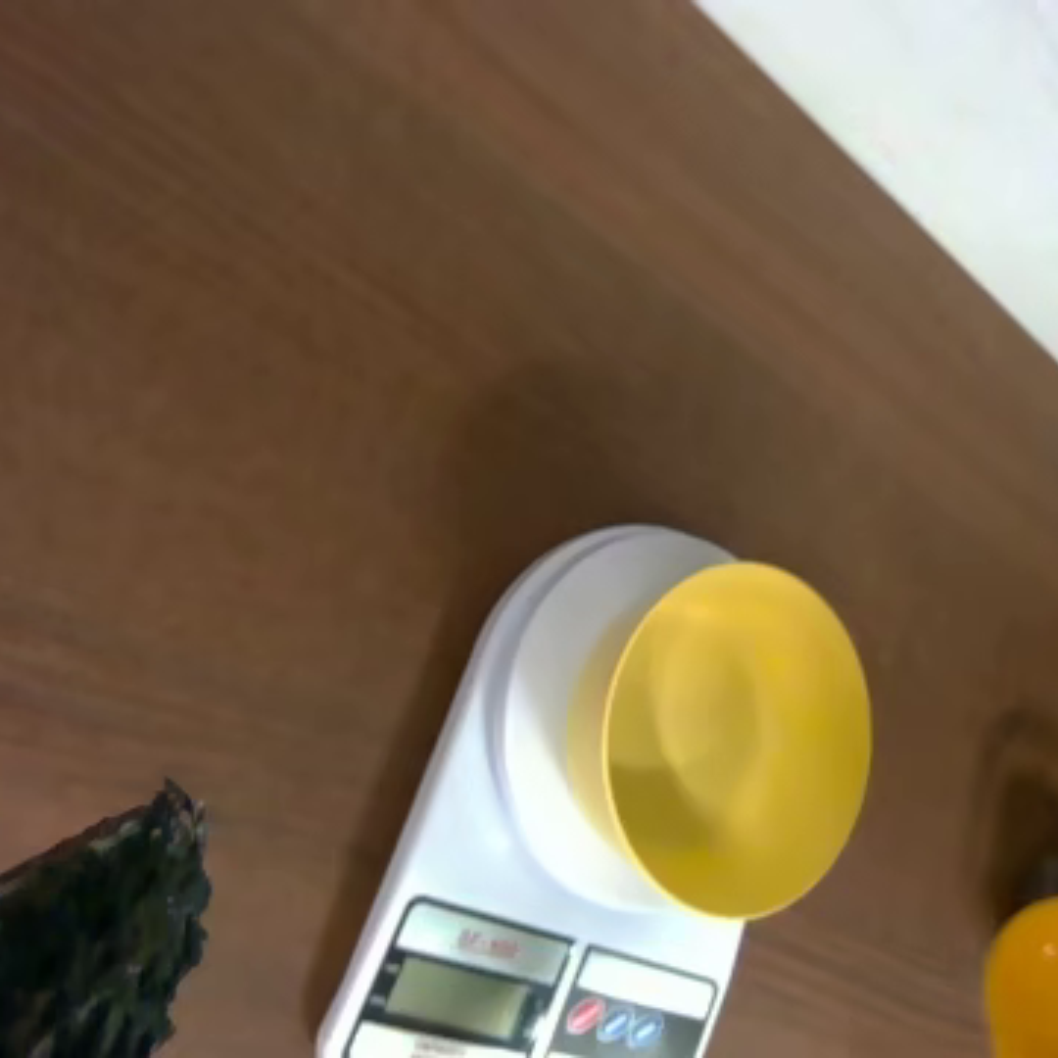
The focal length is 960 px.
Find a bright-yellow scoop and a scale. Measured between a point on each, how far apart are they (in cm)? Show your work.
Bright-yellow scoop: pixel (724, 736), depth ≈ 37.6 cm
Scale: pixel (527, 953), depth ≈ 33.8 cm
Gap across the image ≈ 10.0 cm
Depth gap = 37.6 - 33.8 = 3.8 cm
Distance = √(gap across the image² + depth gap²) = √(10.0² + 3.8²) = 10.7 cm
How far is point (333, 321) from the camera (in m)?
0.346
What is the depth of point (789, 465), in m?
0.474
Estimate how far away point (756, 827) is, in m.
0.366
